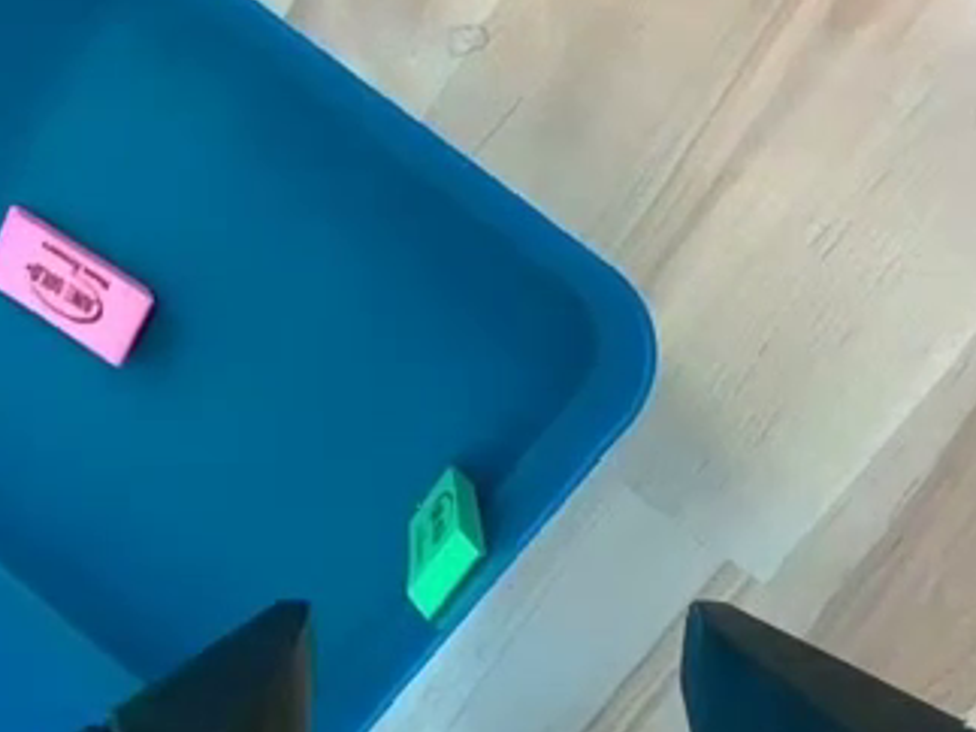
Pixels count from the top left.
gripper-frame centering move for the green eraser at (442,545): 7 millimetres to the left, 31 millimetres down
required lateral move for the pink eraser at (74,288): left
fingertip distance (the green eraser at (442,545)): 105 millimetres
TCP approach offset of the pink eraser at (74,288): 162 millimetres
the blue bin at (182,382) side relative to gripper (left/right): left
